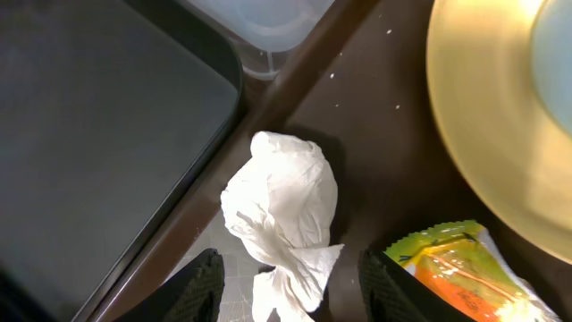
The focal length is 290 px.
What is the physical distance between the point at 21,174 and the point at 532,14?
0.933ft

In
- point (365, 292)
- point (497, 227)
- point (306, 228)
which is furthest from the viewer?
point (497, 227)

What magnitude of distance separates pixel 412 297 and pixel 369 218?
0.284 ft

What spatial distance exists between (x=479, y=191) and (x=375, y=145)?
0.05 m

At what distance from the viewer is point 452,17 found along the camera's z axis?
14.2cm

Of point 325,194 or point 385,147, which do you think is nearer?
point 325,194

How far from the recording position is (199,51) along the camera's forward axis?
0.512ft

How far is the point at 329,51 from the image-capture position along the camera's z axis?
15.1 cm

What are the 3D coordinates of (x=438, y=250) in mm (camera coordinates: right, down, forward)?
(68, 40, 131)

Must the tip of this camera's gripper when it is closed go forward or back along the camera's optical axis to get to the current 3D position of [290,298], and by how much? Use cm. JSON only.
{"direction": "forward", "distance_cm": 3.1}

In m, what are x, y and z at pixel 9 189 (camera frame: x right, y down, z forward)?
(-0.155, 0.015, 0.160)

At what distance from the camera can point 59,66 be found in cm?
16.2

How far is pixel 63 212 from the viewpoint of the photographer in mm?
157

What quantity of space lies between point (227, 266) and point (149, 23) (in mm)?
139

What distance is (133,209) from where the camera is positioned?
6.04 inches

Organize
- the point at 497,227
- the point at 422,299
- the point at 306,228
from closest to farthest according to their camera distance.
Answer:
the point at 422,299
the point at 306,228
the point at 497,227

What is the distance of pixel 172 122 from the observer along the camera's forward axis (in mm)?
156

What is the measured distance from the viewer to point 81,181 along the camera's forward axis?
0.515ft

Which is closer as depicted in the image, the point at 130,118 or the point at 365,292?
the point at 365,292

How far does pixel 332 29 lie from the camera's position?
0.484ft

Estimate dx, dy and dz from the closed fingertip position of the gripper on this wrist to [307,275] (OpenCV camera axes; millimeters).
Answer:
(10, 15, 30)

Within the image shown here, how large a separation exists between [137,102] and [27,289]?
0.12 meters

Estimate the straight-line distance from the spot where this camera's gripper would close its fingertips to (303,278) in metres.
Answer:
0.04

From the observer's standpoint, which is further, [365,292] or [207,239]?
[207,239]

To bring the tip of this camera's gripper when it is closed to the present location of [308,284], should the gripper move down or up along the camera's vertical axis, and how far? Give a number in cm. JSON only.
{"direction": "down", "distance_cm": 2.0}

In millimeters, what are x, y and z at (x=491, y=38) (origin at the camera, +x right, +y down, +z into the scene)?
(104, -63, 147)

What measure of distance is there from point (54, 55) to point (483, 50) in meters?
0.23
